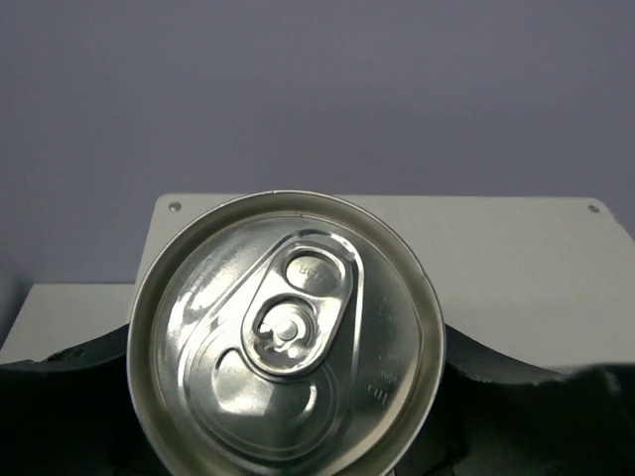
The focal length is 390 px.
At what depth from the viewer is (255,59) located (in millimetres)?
430

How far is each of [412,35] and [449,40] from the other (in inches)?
1.74

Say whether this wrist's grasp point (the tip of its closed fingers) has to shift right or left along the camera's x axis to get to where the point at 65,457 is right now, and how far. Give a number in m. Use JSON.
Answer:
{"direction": "left", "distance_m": 0.033}

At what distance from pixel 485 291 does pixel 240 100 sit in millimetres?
346

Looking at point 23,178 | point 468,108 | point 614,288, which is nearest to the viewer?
point 614,288

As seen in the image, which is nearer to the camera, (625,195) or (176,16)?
(176,16)

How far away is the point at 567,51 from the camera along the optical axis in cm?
44.2

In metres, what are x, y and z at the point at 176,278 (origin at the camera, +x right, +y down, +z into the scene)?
(-0.027, 0.007, 0.076)

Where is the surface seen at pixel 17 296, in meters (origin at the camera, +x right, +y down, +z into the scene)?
(-0.534, 0.099, 0.686)

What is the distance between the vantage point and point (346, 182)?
0.58 metres

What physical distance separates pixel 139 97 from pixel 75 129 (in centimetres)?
10.1

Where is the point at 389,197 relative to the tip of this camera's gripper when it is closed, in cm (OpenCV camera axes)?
(8.7, -6.5, 27.8)

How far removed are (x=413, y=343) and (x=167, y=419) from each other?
44 millimetres

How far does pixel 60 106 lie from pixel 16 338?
41.0cm

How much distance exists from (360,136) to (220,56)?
0.652 ft

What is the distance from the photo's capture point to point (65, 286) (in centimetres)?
70.4

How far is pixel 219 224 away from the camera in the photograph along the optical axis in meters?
0.08

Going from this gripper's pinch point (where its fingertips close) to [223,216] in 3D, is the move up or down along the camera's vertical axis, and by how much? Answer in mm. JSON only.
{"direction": "up", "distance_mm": 22}

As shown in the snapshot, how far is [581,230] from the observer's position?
16.64 inches

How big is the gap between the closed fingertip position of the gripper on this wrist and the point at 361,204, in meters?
0.28

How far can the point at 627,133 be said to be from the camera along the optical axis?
538 mm

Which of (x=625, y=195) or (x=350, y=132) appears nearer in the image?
(x=350, y=132)

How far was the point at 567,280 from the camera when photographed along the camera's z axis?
14.71 inches

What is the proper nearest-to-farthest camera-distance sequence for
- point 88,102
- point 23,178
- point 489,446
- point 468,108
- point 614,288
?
point 489,446 → point 614,288 → point 88,102 → point 468,108 → point 23,178

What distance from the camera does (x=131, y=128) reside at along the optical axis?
19.13 inches

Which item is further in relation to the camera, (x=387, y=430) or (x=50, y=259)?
(x=50, y=259)

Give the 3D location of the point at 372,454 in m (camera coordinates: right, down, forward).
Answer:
(0.009, 0.034, 0.062)
